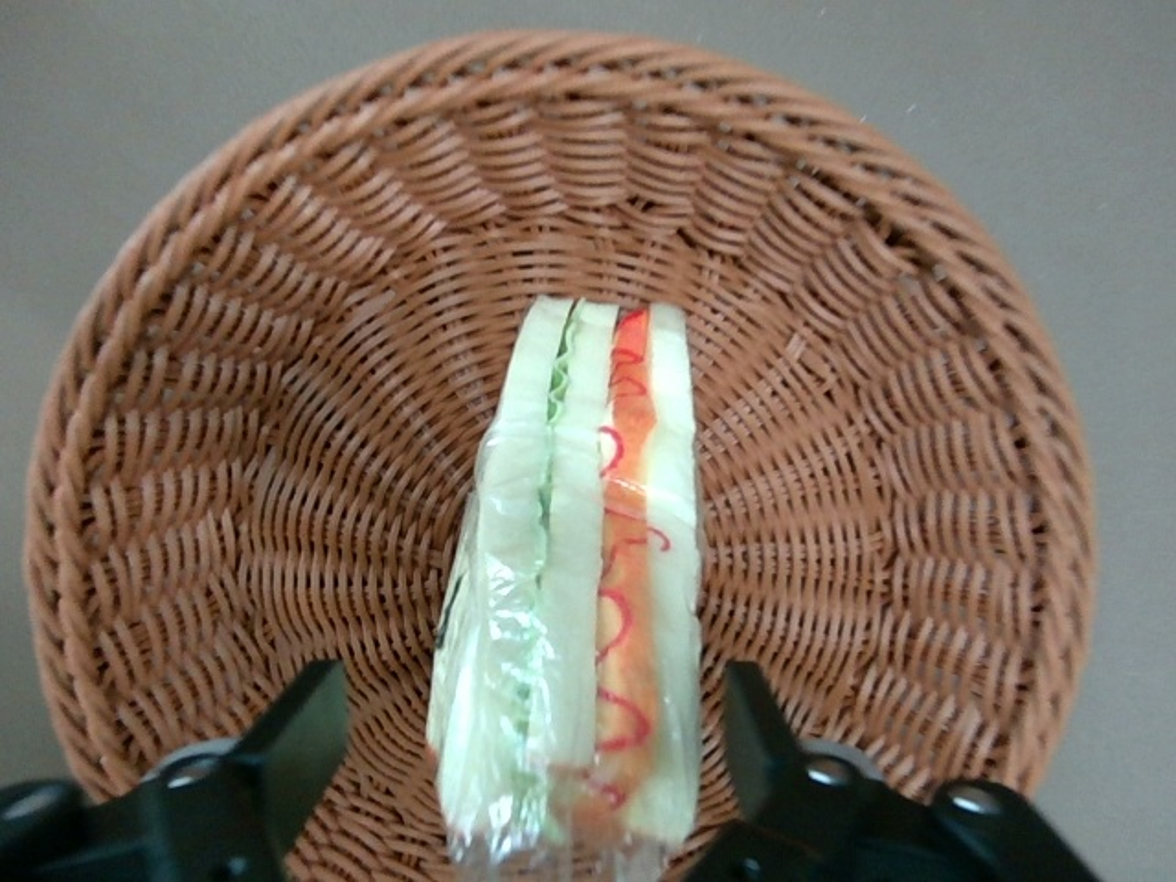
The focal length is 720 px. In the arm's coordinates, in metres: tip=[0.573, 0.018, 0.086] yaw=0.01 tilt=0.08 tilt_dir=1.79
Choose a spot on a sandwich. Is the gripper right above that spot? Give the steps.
Sandwich: at (581, 588)
Going straight down, the gripper lands at: (540, 678)
Gap right in the image ≈ 0.010 m
Gap up in the image ≈ 0.025 m
Image right, in the arm's axes = (cos(yaw), sin(yaw)) = (cos(0.01), sin(0.01)) = (1.000, 0.010)
Image up, in the arm's axes = (-sin(yaw), cos(yaw)) = (-0.010, 1.000)
Move = gap right × image right + gap up × image up = 0.010 × (1.000, 0.010) + 0.025 × (-0.010, 1.000) = (0.010, 0.025) m
New position = tip + move = (0.573, 0.018) + (0.010, 0.025) = (0.583, 0.043) m
Length of the move = √(0.010² + 0.025²) = 0.027 m
Lined up (within 0.02 m)? 0.027 ≥ 0.02, so no
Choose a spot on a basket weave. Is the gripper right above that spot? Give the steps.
Basket weave: at (884, 460)
Going straight down, the gripper lands at: (540, 678)
Gap right in the image ≈ 0.107 m
Gap up in the image ≈ 0.042 m
Image right, in the arm's axes = (cos(yaw), sin(yaw)) = (cos(0.01), sin(0.01)) = (1.000, 0.010)
Image up, in the arm's axes = (-sin(yaw), cos(yaw)) = (-0.010, 1.000)
Move = gap right × image right + gap up × image up = 0.107 × (1.000, 0.010) + 0.042 × (-0.010, 1.000) = (0.107, 0.043) m
New position = tip + move = (0.573, 0.018) + (0.107, 0.043) = (0.680, 0.061) m
Length of the move = √(0.107² + 0.043²) = 0.115 m
Lined up (within 0.02 m)? 0.115 ≥ 0.02, so no
